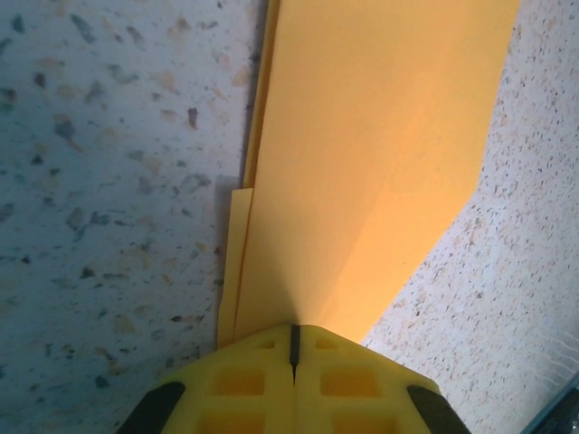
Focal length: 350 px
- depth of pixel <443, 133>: 109 mm.
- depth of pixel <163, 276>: 69 mm.
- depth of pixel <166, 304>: 71 mm.
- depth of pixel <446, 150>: 113 mm.
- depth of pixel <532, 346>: 240 mm.
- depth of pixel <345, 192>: 90 mm.
